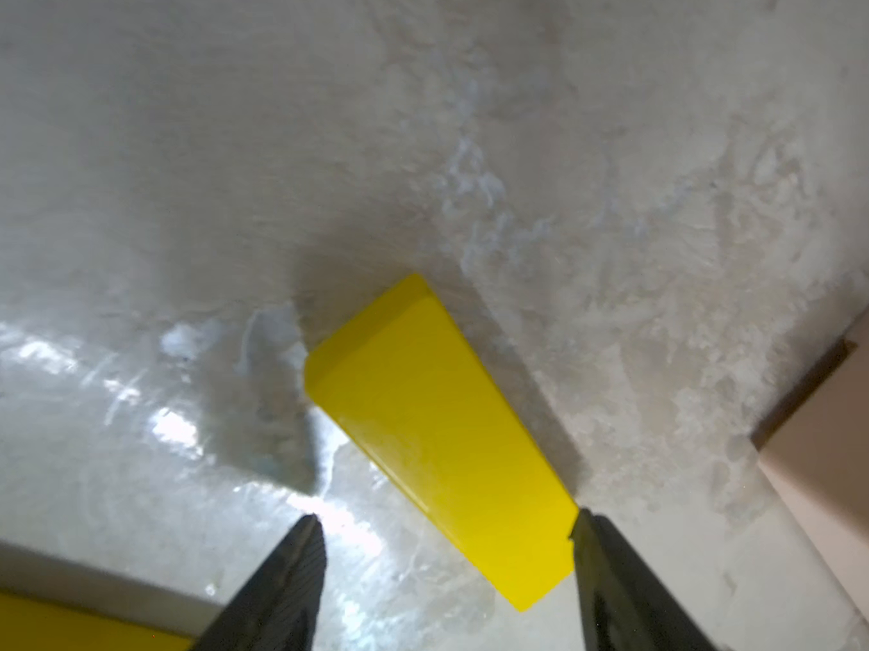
[request] Left of the end effector or right of it, where's the yellow plank at (x=398, y=380)?
[reply] Left.
[request] In the wrist camera's image, what's the vertical gap between the yellow plank at (x=398, y=380) and the gripper's pointing direction in centimetres?
[reply] 4 cm up.
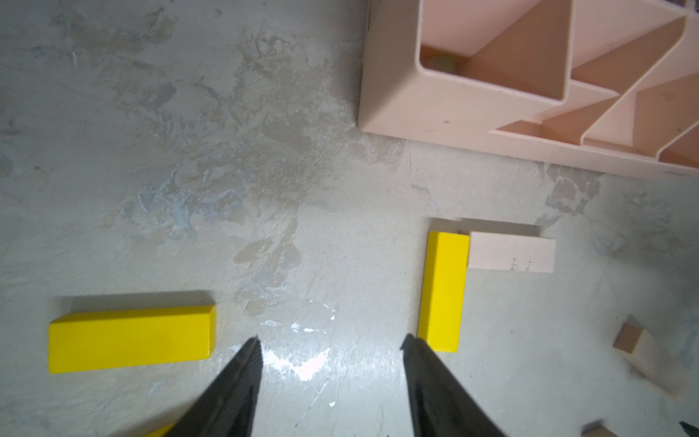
[request] Left of the end effector or right of it, where's the yellow plank at (x=132, y=337)?
[reply] Left.
